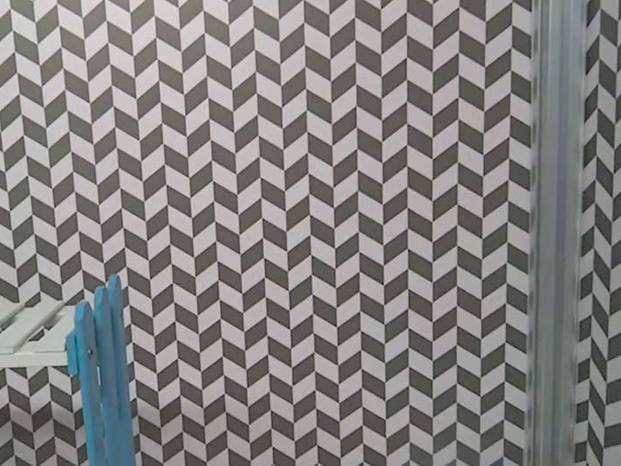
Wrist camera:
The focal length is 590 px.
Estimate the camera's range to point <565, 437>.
about 682 mm
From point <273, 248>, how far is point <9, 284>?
about 292 mm
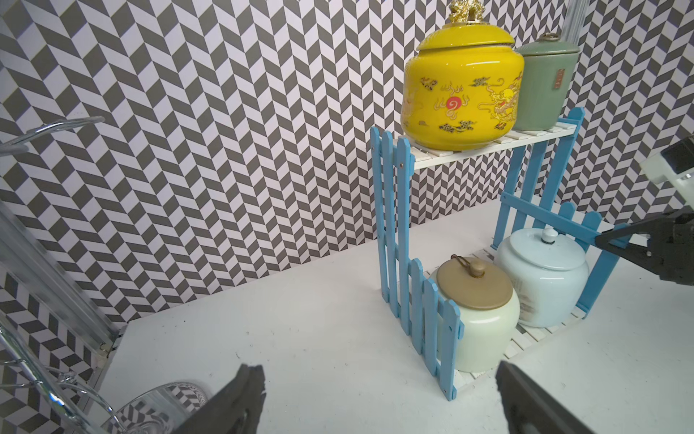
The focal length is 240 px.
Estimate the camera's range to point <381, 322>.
about 436 mm
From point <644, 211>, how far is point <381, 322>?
about 738 mm
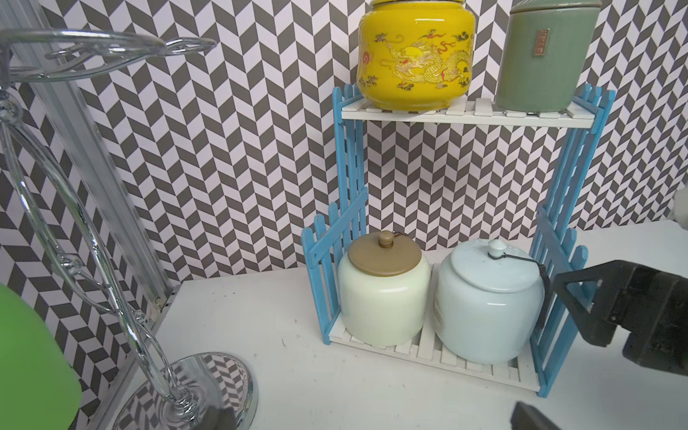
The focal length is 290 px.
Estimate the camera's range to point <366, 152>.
about 539 mm
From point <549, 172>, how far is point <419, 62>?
about 472 mm
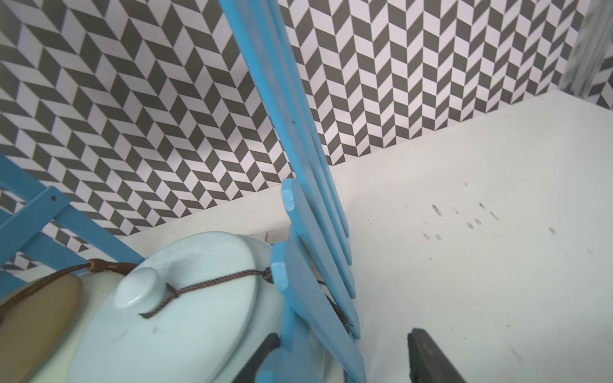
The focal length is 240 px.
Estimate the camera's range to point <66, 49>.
about 322 mm
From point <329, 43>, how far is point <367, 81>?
about 78 mm
